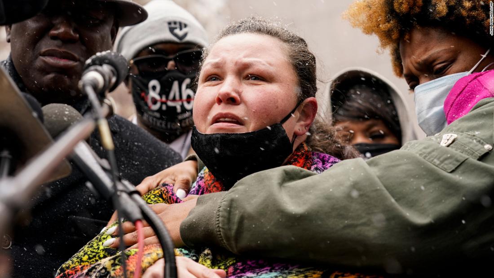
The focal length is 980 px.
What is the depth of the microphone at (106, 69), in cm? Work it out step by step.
Edges: (82, 74), (127, 74)
Real size parallel to the image plane ≈ 4.4 cm
Size in pixels = 127 − 82 = 45 px
Depth = focal length × real size ÷ size in pixels = 980 × 4.4 ÷ 45 = 95.8 cm
